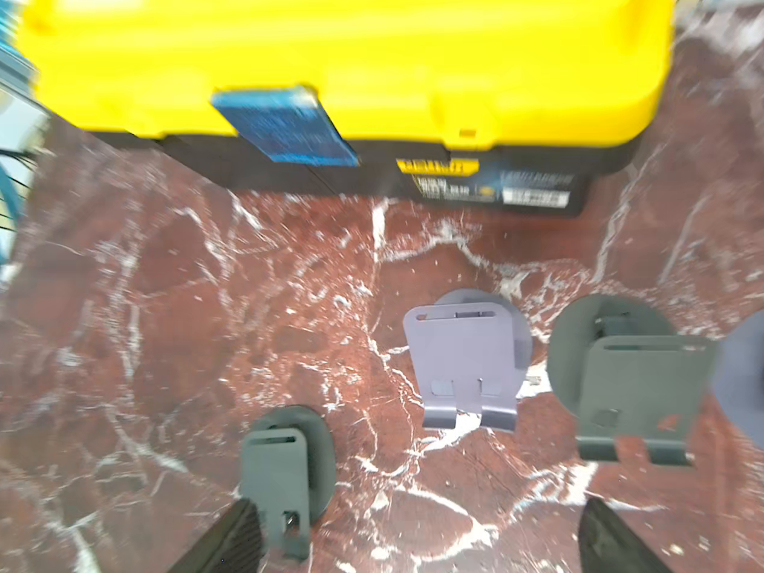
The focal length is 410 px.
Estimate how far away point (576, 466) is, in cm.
26.9
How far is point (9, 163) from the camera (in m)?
0.537
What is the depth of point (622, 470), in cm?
26.2
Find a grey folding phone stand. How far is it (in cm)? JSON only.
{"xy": [628, 372], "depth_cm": 20.6}
